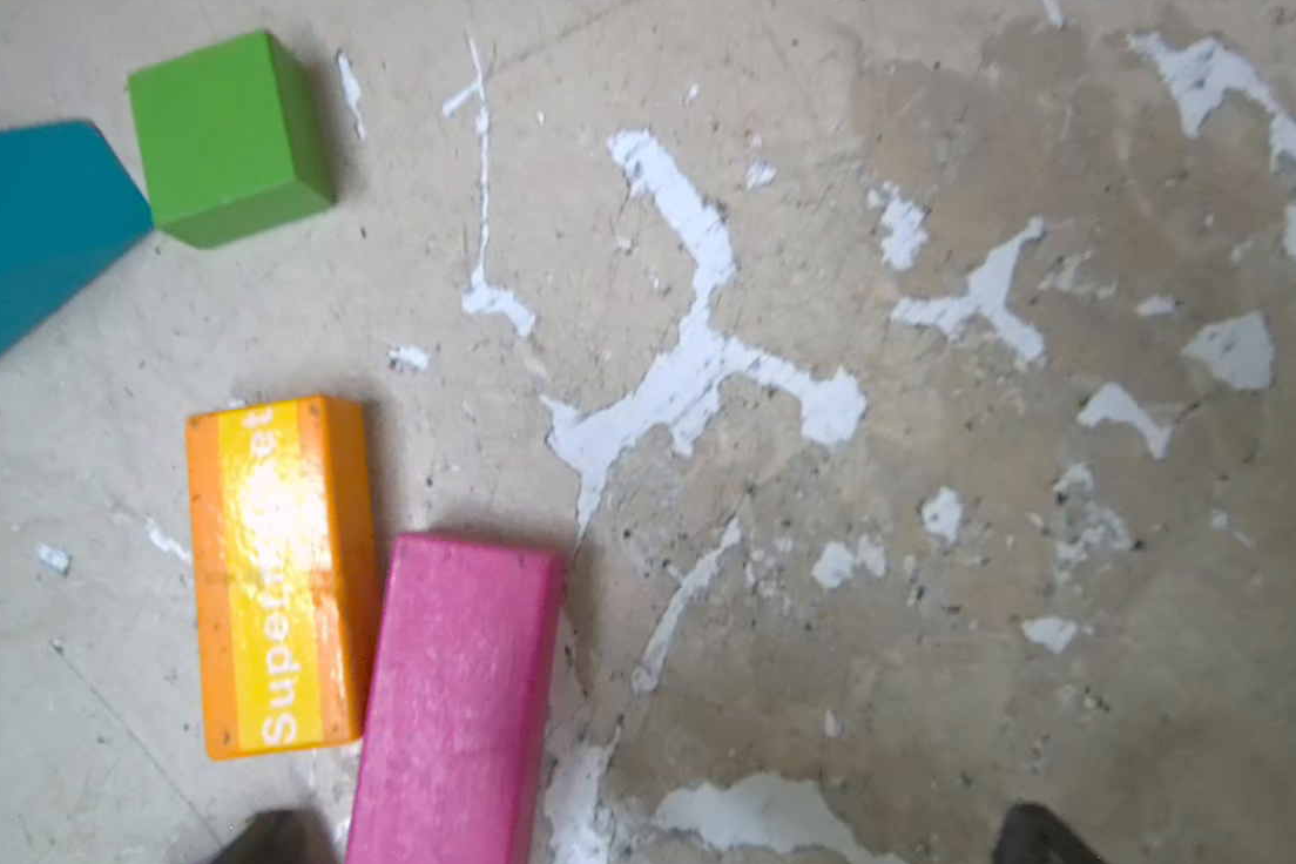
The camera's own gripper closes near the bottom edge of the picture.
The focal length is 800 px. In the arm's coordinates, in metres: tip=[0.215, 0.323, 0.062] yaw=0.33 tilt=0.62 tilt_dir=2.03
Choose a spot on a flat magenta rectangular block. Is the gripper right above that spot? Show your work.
Flat magenta rectangular block: pixel (457, 730)
Spot straight below the gripper: (663, 744)
Gap right in the image ≈ -0.034 m
Gap up in the image ≈ 0.004 m
Image right, in the arm's axes = (cos(yaw), sin(yaw)) = (cos(0.33), sin(0.33)) = (0.946, 0.324)
Image up, in the arm's axes = (-sin(yaw), cos(yaw)) = (-0.324, 0.946)
Move = gap right · image right + gap up · image up = -0.034 · (0.946, 0.324) + 0.004 · (-0.324, 0.946) = (-0.033, -0.007) m
Target = tip + move = (0.215, 0.323) + (-0.033, -0.007) = (0.182, 0.316) m
Length of the move = √((-0.033)² + (-0.007)²) = 0.034 m
Lined up (within 0.02 m)? 0.034 ≥ 0.02, so no
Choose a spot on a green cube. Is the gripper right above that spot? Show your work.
Green cube: pixel (230, 139)
Spot straight below the gripper: (663, 744)
Gap right in the image ≈ -0.081 m
Gap up in the image ≈ 0.105 m
Image right, in the arm's axes = (cos(yaw), sin(yaw)) = (cos(0.33), sin(0.33)) = (0.946, 0.324)
Image up, in the arm's axes = (-sin(yaw), cos(yaw)) = (-0.324, 0.946)
Move = gap right · image right + gap up · image up = -0.081 · (0.946, 0.324) + 0.105 · (-0.324, 0.946) = (-0.111, 0.073) m
Target = tip + move = (0.215, 0.323) + (-0.111, 0.073) = (0.104, 0.396) m
Length of the move = √((-0.111)² + 0.073²) = 0.133 m
Lined up (within 0.02 m)? 0.133 ≥ 0.02, so no
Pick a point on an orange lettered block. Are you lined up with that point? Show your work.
Orange lettered block: pixel (277, 578)
Spot straight below the gripper: (663, 744)
Gap right in the image ≈ -0.068 m
Gap up in the image ≈ 0.029 m
Image right, in the arm's axes = (cos(yaw), sin(yaw)) = (cos(0.33), sin(0.33)) = (0.946, 0.324)
Image up, in the arm's axes = (-sin(yaw), cos(yaw)) = (-0.324, 0.946)
Move = gap right · image right + gap up · image up = -0.068 · (0.946, 0.324) + 0.029 · (-0.324, 0.946) = (-0.074, 0.005) m
Target = tip + move = (0.215, 0.323) + (-0.074, 0.005) = (0.141, 0.328) m
Length of the move = √((-0.074)² + 0.005²) = 0.074 m
Lined up (within 0.02 m)? 0.074 ≥ 0.02, so no
